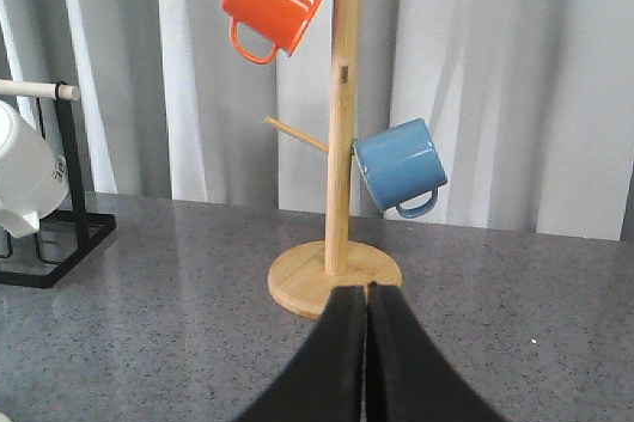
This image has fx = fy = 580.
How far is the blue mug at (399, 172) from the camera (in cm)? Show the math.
Actual size: about 6.7 cm
Endpoints: (366, 186), (437, 158)
Apparent size = sqrt((437 - 366)^2 + (186 - 158)^2) = 76 px
Distance = focal length * actual size / apparent size = 580 * 6.7 / 76 = 51.1 cm
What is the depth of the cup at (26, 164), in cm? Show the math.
Actual size: about 10.0 cm
Endpoints: (26, 121), (26, 234)
Apparent size = 234 - 121 = 113 px
Distance = focal length * actual size / apparent size = 580 * 10.0 / 113 = 51.3 cm
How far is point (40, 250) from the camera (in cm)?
59.2
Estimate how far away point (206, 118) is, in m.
0.703
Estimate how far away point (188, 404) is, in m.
0.427
